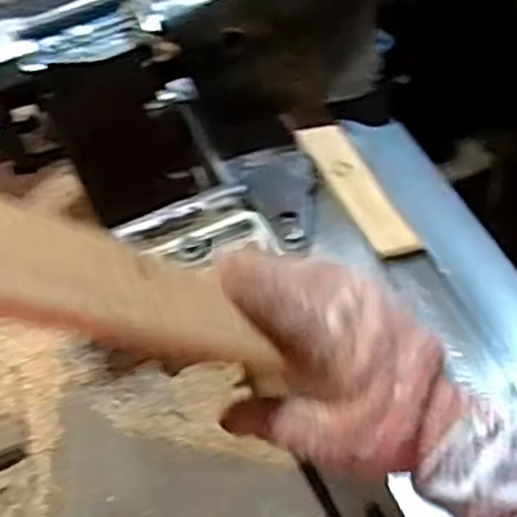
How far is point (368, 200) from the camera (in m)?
0.843
